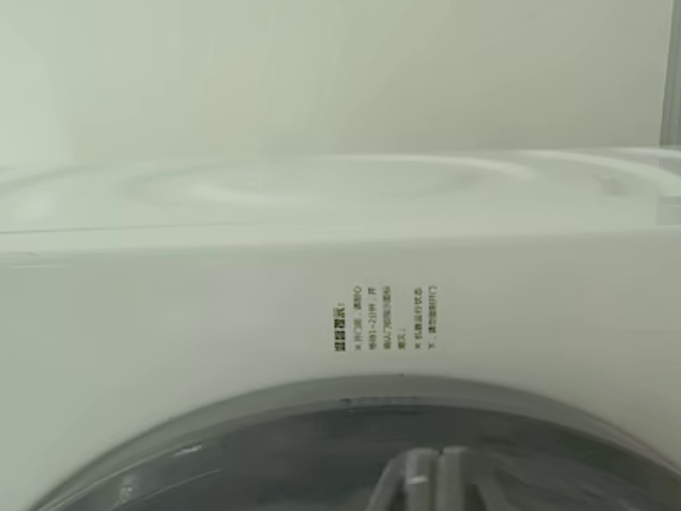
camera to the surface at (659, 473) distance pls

The depth is 13.8 inches.

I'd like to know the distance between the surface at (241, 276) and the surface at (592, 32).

26.1 inches

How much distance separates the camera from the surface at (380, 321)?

The depth is 14.1 inches.

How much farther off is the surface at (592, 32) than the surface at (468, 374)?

The gap is 21.3 inches.

